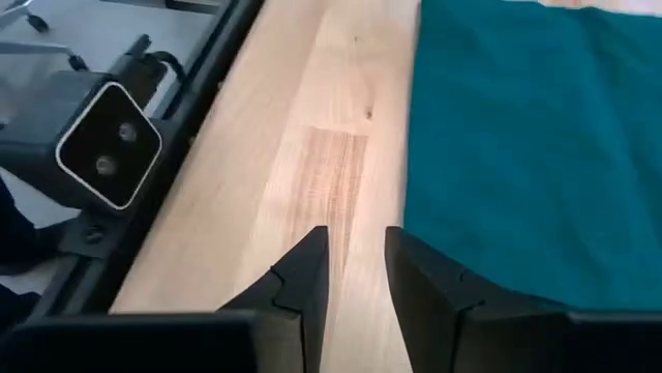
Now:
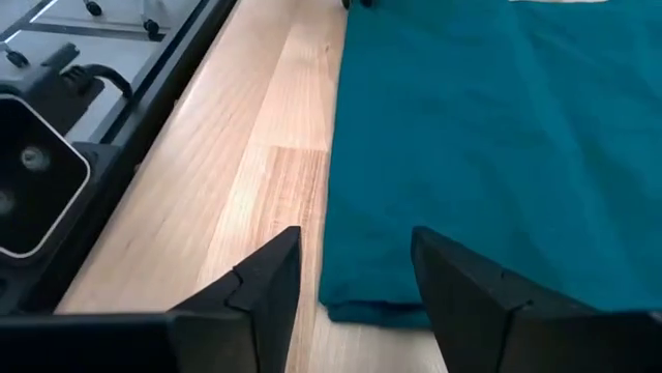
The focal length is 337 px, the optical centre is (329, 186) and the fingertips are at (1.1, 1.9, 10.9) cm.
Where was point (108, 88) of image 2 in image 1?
[168, 71]
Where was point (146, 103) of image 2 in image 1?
[198, 84]
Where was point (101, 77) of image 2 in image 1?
[164, 61]
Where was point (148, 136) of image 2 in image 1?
[201, 113]
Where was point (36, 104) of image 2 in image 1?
[125, 87]
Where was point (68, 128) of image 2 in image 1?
[143, 107]
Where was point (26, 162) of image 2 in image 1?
[121, 135]
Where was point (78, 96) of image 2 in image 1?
[148, 79]
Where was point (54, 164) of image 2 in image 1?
[138, 136]
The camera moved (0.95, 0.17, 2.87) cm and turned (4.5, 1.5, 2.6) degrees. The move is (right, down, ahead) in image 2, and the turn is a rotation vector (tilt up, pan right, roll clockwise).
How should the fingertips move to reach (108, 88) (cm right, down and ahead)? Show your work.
Match in image 1: (168, 71)
Lens distortion: small
Without the rotation = (168, 71) rotated by (-4.5, -1.5, -2.6) degrees = (156, 106)
Parallax in x = 156 - 108 = 48 px
Pixels from centre = 156 - 329 = -173 px
Depth = (focal length × move right - pixels from centre × move ahead) / parallax = (337 × 0.95 - (-173) × 2.87) / 48 = (320.15 - (-496.51)) / 48 = 816.66 / 48 = 17.0 cm
Right of the camera ≈ -11.3 cm
Down from the camera ≈ -5.0 cm
Offset = (right, down, depth) - fingertips = (-11.3, -5.0, 17.0) - (1.1, 1.9, 10.9) = (-12.4, -6.9, 6.1) cm
Would the fingertips close on that exact spot? no
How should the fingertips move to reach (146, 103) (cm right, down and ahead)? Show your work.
Match in image 1: (198, 84)
Lens distortion: small
Without the rotation = (198, 84) rotated by (-4.5, -1.5, -2.6) degrees = (187, 117)
Parallax in x = 187 - 146 = 41 px
Pixels from centre = 187 - 329 = -142 px
Depth = (focal length × move right - pixels from centre × move ahead) / parallax = (337 × 0.95 - (-142) × 2.87) / 41 = (320.15 - (-407.54)) / 41 = 727.69 / 41 = 17.7 cm
Right of the camera = (x - centre x) × depth / focal length = (146 - 329) × 17.7 / 337 = -9.6 cm
Down from the camera = (y - centre y) × depth / focal length = (103 - 186) × 17.7 / 337 = -4.4 cm
Offset = (right, down, depth) - fingertips = (-9.6, -4.4, 17.7) - (1.1, 1.9, 10.9) = (-10.7, -6.3, 6.8) cm
Would the fingertips close on that exact spot? no
